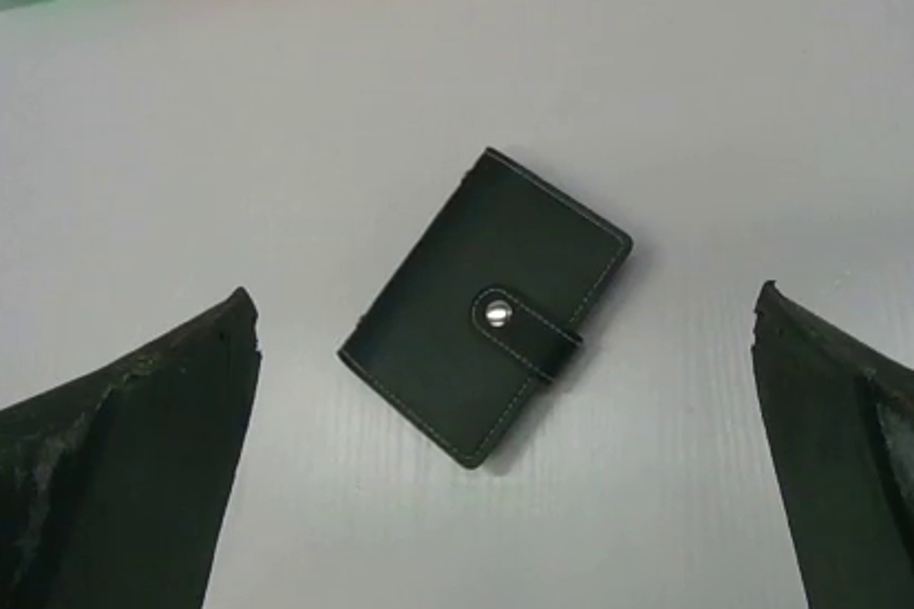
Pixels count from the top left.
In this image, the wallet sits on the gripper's left.
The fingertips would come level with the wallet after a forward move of 10 centimetres.
